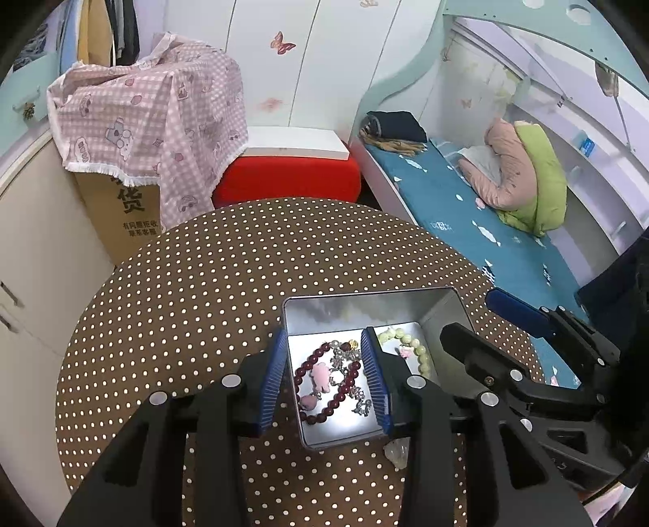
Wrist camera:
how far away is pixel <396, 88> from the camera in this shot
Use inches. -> 45in
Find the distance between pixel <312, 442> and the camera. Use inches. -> 6in
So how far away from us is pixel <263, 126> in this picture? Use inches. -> 48in
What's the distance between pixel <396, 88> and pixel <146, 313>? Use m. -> 1.56m
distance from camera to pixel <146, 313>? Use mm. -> 190mm
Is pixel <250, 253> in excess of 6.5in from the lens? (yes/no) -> yes
